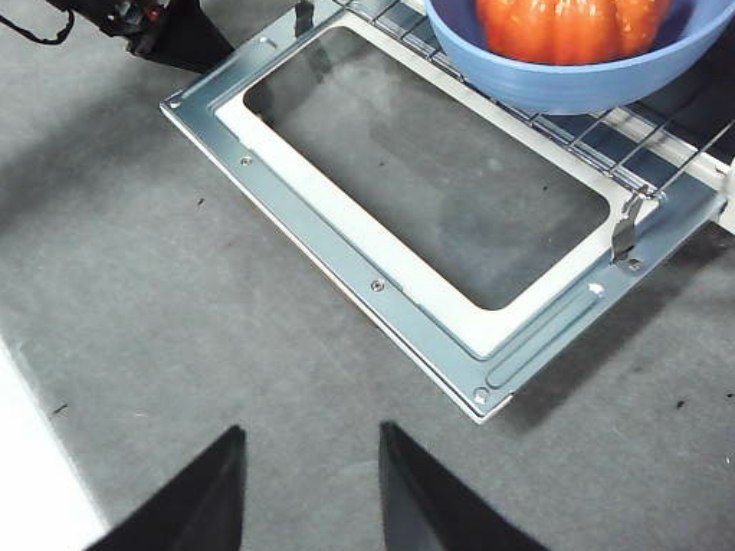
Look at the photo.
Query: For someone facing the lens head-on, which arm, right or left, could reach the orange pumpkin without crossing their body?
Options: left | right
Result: left
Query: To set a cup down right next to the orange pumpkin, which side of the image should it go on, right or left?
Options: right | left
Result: right
